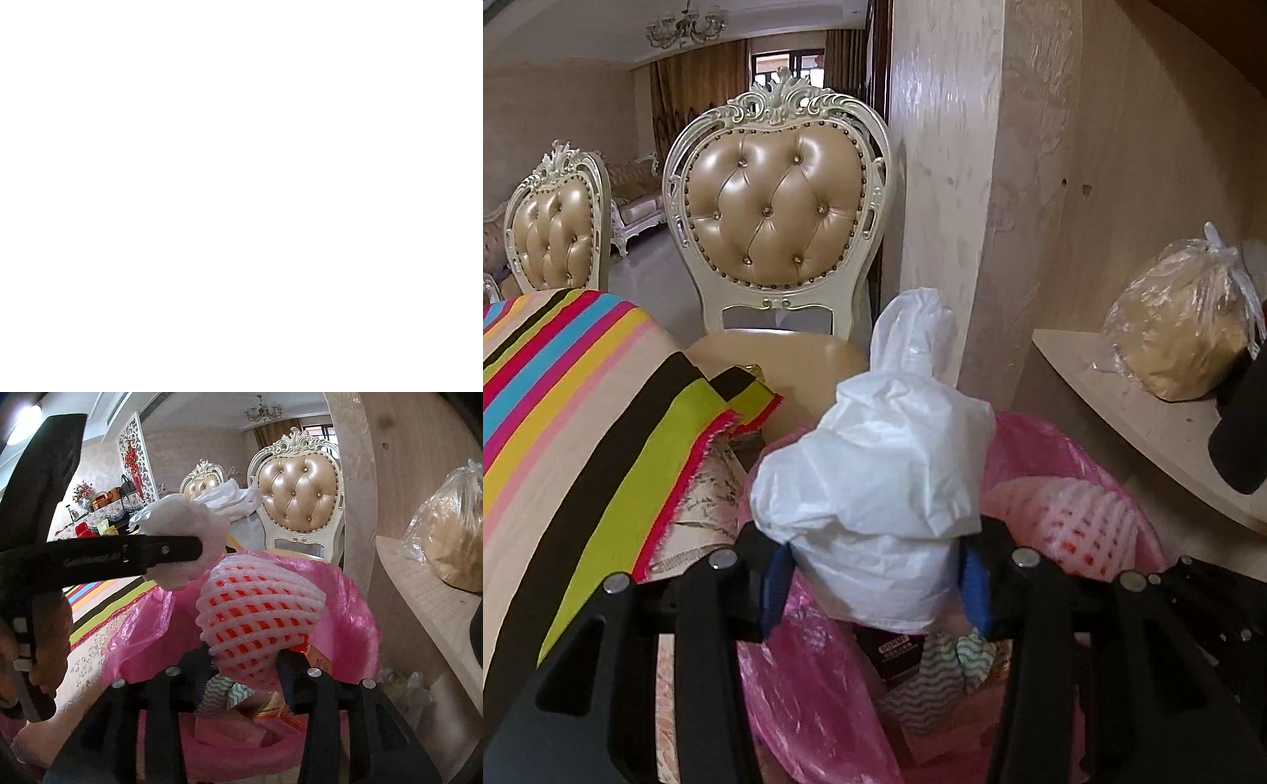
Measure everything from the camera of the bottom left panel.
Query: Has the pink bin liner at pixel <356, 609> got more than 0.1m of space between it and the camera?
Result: Yes.
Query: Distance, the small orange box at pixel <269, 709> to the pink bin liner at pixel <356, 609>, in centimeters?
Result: 11.4cm.
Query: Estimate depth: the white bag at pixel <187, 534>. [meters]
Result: 0.124m.
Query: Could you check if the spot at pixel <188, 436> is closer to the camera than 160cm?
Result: No.
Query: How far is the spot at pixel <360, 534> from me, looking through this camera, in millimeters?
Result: 241mm.
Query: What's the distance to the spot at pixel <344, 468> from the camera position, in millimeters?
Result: 203mm.
